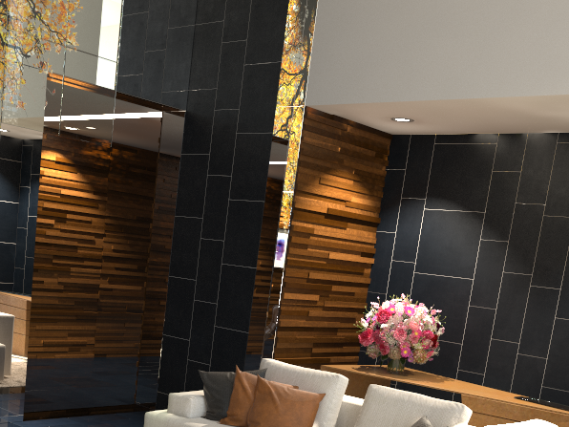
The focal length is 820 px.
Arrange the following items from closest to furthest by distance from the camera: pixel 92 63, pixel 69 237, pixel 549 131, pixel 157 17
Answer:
pixel 92 63
pixel 549 131
pixel 157 17
pixel 69 237

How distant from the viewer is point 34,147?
6.64m

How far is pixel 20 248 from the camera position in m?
6.54

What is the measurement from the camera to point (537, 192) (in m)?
7.11

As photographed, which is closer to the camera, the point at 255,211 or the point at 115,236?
the point at 255,211

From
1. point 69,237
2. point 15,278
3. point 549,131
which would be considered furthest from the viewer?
point 69,237

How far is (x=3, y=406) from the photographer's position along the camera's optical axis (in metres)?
6.42

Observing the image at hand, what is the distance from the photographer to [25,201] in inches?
259

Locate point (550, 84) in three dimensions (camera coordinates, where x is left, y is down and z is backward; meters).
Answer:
(-1.69, -0.78, -5.82)

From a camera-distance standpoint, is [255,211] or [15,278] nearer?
[15,278]

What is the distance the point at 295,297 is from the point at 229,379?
1581 millimetres

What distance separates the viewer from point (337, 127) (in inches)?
290

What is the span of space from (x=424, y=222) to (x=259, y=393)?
2871mm

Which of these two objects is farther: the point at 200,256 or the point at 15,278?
the point at 200,256

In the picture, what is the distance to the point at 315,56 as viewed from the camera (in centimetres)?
704

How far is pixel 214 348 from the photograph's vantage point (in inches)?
290

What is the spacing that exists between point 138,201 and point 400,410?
6.93 metres

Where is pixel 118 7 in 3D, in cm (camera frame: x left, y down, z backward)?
(115, -138, -609)

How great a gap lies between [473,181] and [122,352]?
5.72 m

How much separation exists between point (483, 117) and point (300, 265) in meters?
1.80

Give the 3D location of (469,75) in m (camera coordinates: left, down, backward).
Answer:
(-1.25, -0.90, -6.19)

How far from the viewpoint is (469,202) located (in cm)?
747

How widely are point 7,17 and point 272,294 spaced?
2.96 m
